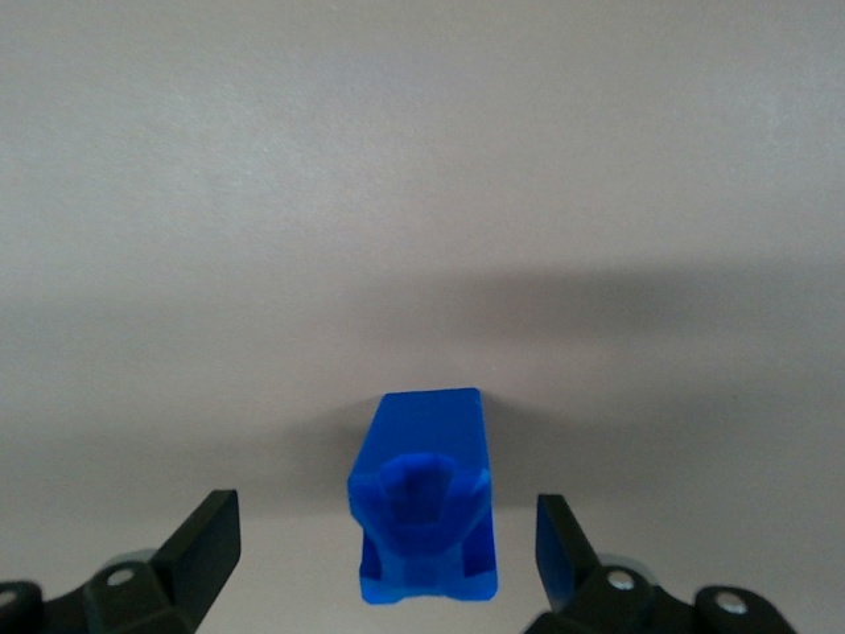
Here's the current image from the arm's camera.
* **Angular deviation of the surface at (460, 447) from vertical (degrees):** 1 degree
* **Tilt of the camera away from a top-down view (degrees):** 11 degrees
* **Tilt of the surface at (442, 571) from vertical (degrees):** 83 degrees
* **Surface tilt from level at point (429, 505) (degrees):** 51 degrees
